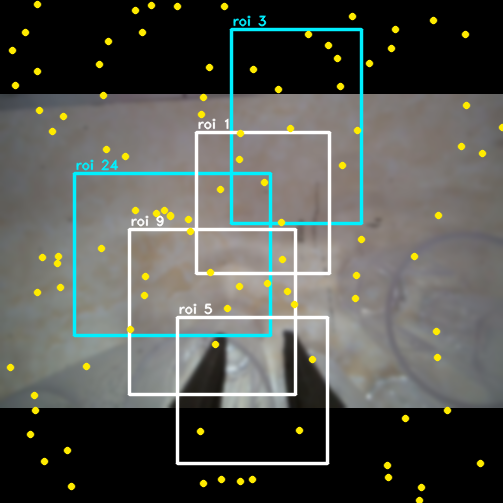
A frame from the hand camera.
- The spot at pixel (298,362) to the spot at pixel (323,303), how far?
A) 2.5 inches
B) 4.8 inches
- B
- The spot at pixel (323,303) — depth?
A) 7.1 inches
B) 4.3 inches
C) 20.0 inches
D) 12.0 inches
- A
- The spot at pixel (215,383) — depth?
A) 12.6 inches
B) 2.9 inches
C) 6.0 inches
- B
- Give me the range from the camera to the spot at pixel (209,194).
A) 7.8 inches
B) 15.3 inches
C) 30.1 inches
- A
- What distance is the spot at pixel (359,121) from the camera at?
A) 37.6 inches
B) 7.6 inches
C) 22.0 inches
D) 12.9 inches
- B
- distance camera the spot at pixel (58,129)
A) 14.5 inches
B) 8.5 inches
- B
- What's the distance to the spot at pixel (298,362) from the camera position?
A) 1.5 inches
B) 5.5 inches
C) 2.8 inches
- C
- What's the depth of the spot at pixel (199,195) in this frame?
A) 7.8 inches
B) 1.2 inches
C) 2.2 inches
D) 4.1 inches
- A
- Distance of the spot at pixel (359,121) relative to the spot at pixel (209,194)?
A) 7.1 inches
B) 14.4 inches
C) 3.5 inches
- A
